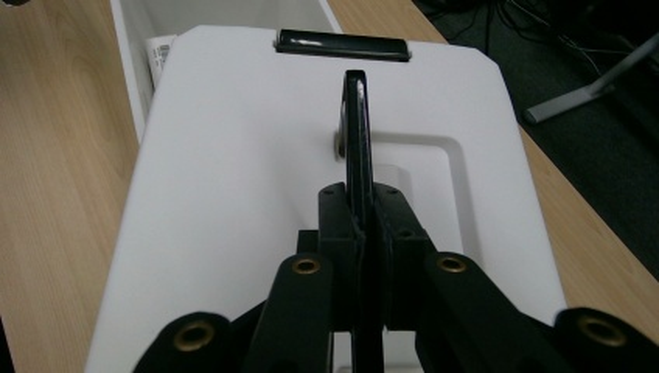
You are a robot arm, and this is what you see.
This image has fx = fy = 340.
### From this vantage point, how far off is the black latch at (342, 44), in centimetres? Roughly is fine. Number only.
16

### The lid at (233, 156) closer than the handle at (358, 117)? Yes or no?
No.

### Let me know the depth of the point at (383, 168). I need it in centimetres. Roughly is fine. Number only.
16

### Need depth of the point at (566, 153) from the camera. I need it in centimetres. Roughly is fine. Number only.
129

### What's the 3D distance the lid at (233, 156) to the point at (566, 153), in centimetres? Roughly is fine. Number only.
150

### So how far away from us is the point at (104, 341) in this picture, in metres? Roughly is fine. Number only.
0.09

